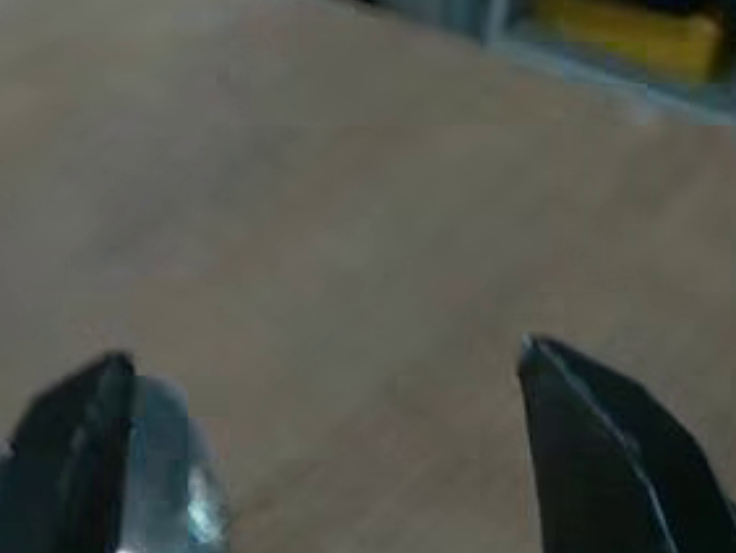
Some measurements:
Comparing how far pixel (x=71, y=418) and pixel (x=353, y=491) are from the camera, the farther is pixel (x=353, y=491).
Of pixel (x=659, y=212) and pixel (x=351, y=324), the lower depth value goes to pixel (x=351, y=324).
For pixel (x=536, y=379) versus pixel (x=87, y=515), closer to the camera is pixel (x=87, y=515).
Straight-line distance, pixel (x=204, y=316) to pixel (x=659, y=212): 0.15 m.
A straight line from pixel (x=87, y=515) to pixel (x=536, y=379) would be 0.05 m long.
